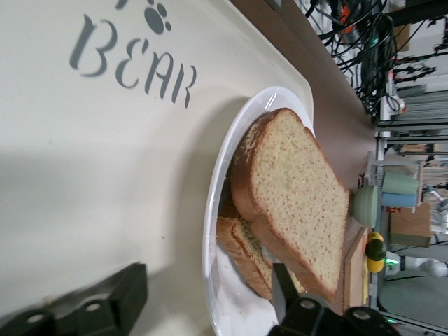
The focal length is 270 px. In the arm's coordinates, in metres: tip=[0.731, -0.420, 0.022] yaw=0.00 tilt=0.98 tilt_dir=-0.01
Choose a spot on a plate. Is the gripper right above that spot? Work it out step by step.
Plate: at (239, 311)
Where the gripper would land: (179, 264)
Error right in the image ≈ 0.045 m
Error up in the image ≈ -0.052 m
Image right, in the arm's axes = (cos(yaw), sin(yaw)) = (cos(0.00), sin(0.00)) = (1.000, 0.000)
Image up, in the arm's axes = (-sin(yaw), cos(yaw)) = (0.000, 1.000)
Move = error right * image right + error up * image up = 0.045 * (1.000, 0.000) + (-0.052) * (0.000, 1.000) = (0.045, -0.052) m
Target = tip + move = (0.731, -0.420) + (0.045, -0.052) = (0.776, -0.472) m
Distance to move = sqrt(0.045^2 + (-0.052)^2) = 0.069 m
Lined up (within 0.02 m)? 0.069 >= 0.02, so no
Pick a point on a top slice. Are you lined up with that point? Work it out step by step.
Top slice: at (287, 188)
Where the gripper would land: (179, 264)
Error right in the image ≈ 0.058 m
Error up in the image ≈ 0.046 m
Image right, in the arm's axes = (cos(yaw), sin(yaw)) = (cos(0.00), sin(0.00)) = (1.000, 0.000)
Image up, in the arm's axes = (-sin(yaw), cos(yaw)) = (0.000, 1.000)
Move = error right * image right + error up * image up = 0.058 * (1.000, 0.000) + 0.046 * (0.000, 1.000) = (0.058, 0.046) m
Target = tip + move = (0.731, -0.420) + (0.058, 0.046) = (0.789, -0.374) m
Distance to move = sqrt(0.058^2 + 0.046^2) = 0.074 m
Lined up (within 0.02 m)? 0.074 >= 0.02, so no
